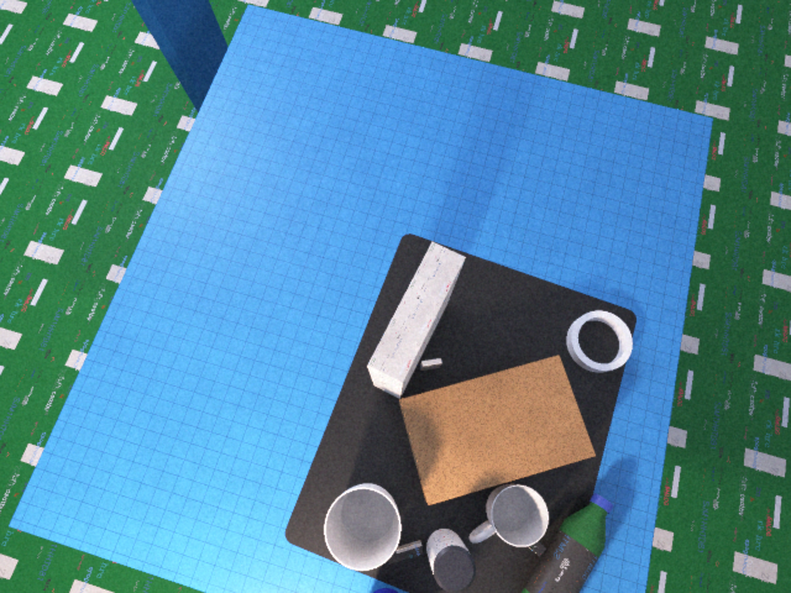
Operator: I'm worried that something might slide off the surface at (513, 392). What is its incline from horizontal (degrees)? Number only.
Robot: 0
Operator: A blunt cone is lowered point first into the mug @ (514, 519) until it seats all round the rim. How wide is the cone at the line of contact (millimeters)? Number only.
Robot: 75
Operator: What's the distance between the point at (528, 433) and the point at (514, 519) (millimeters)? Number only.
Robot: 144
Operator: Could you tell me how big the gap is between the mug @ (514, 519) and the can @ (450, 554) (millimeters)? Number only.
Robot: 10
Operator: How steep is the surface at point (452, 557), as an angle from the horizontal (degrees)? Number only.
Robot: 1
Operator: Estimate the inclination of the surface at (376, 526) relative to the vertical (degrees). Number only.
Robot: 90
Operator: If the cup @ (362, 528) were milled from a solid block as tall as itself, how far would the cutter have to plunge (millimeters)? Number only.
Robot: 138
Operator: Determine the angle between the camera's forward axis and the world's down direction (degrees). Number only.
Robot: 16
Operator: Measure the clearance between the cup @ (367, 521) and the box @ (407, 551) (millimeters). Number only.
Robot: 15
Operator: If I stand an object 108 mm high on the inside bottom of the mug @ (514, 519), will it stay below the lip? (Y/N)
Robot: N
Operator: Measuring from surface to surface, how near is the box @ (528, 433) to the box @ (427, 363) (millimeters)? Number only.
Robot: 36
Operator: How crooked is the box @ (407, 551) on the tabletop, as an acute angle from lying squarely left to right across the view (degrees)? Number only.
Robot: 16
